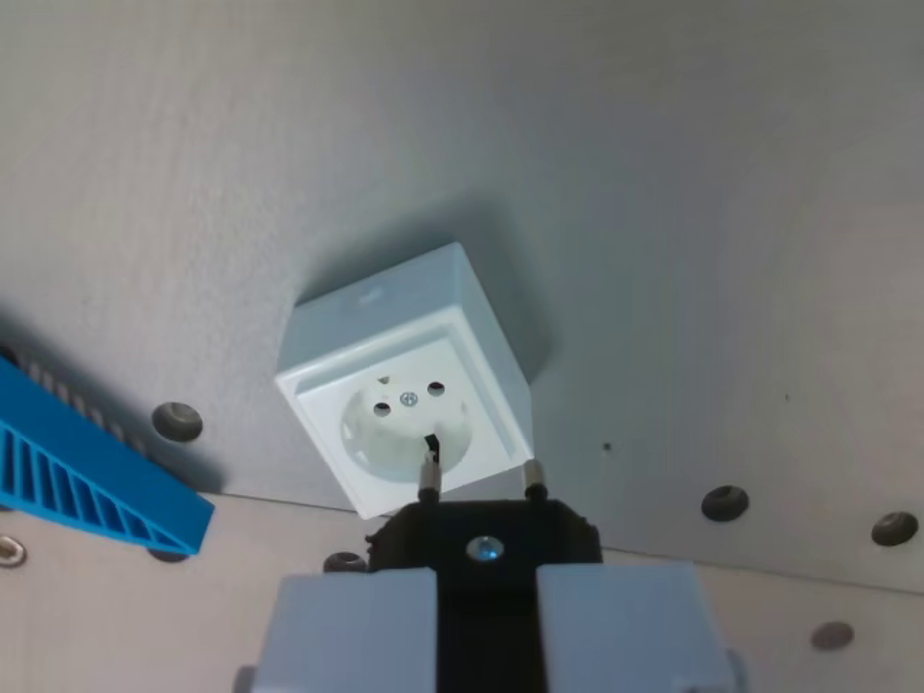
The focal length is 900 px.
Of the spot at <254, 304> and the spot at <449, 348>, the spot at <449, 348> is higher.
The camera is 0.265 meters above the tabletop.
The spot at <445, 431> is 0.035 meters above the tabletop.
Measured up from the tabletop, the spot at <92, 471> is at 0.028 meters.
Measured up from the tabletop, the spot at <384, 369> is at 0.047 meters.
